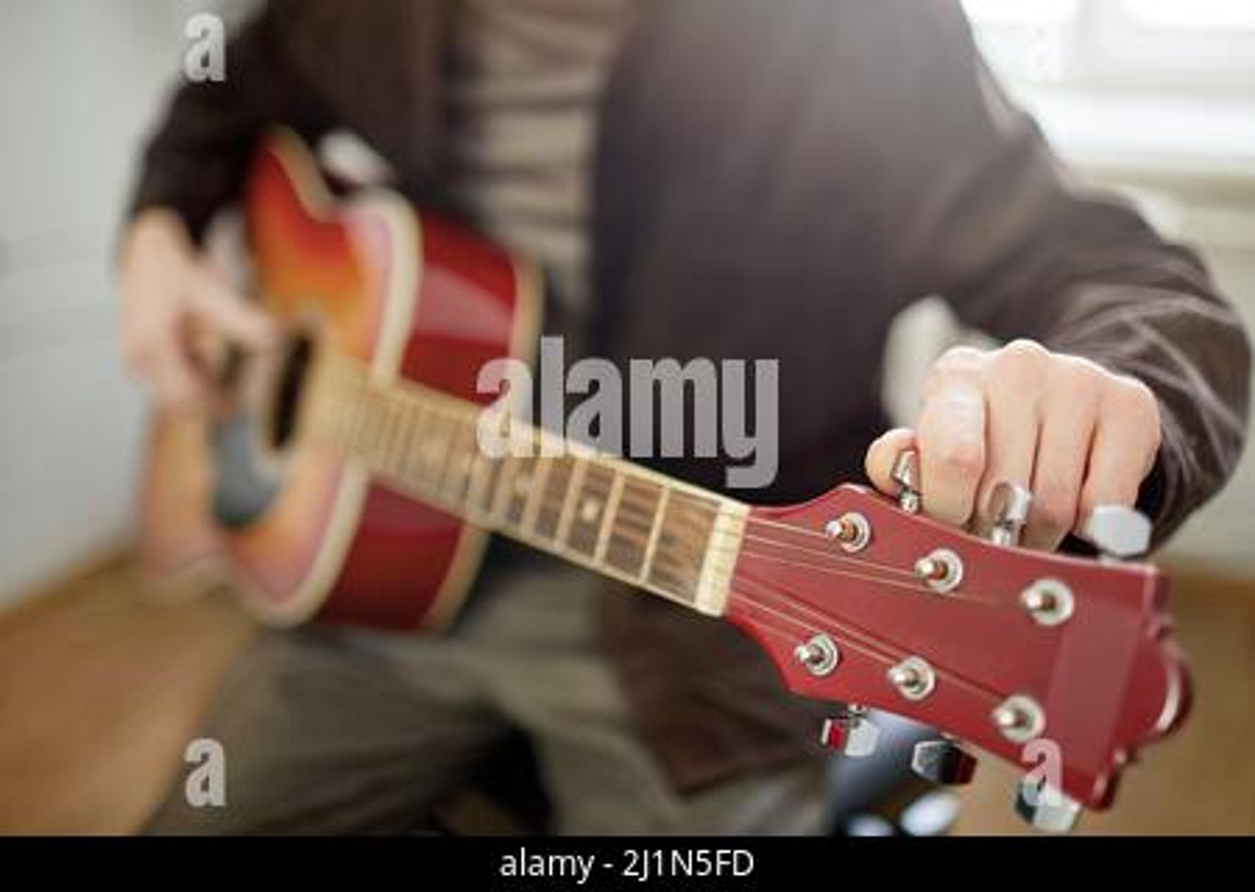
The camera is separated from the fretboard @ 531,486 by 92.8 centimeters.
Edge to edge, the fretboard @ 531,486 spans 5.4 centimeters.
